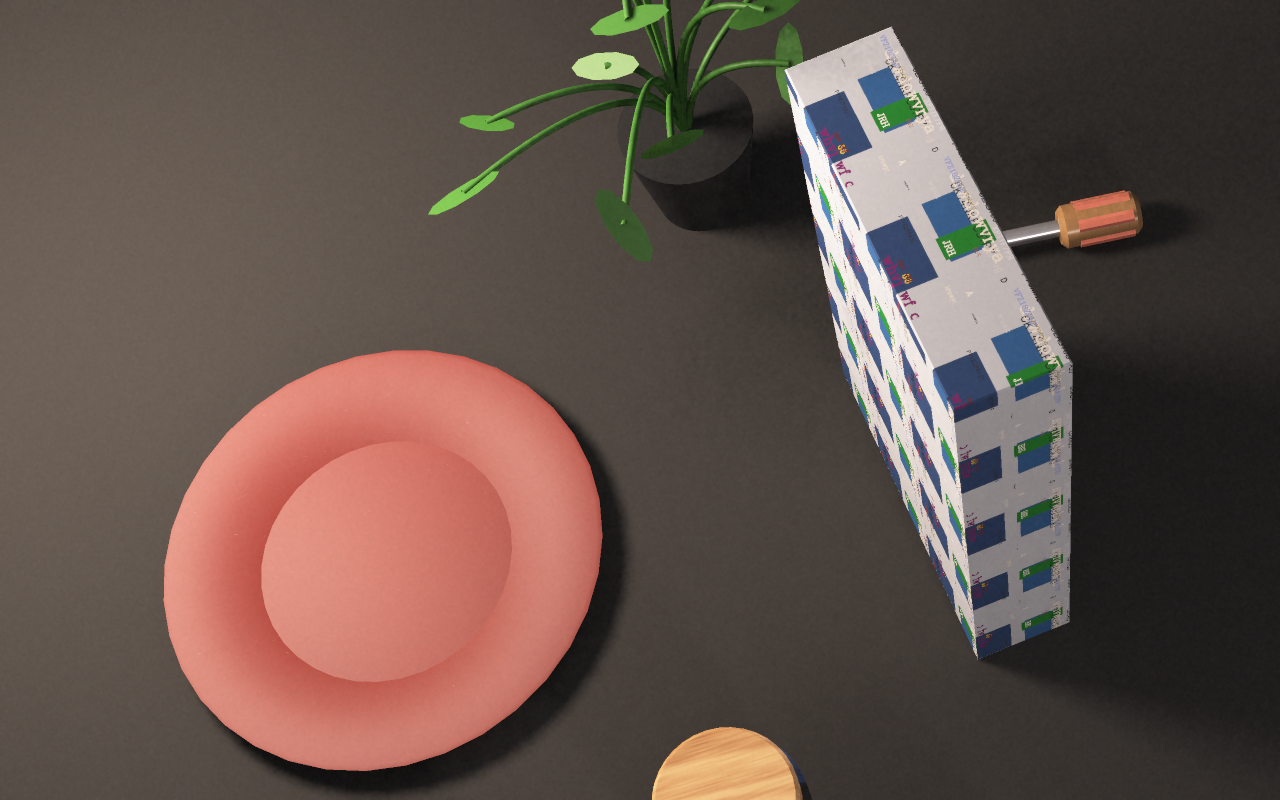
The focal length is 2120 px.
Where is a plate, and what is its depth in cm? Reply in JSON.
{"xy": [382, 560], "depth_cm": 121.7}
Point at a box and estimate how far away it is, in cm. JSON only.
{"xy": [940, 340], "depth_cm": 88.2}
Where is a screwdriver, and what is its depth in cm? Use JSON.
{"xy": [1086, 222], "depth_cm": 121.0}
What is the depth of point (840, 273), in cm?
105.2
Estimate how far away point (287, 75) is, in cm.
139.2
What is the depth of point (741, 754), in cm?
101.2
